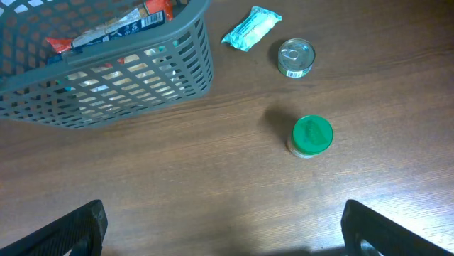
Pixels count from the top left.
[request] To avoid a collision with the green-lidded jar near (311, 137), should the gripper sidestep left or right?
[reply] left
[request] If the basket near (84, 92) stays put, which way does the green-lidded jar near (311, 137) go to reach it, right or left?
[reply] left
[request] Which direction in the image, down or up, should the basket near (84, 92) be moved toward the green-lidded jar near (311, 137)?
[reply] down
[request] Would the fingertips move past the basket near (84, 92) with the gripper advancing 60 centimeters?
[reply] yes
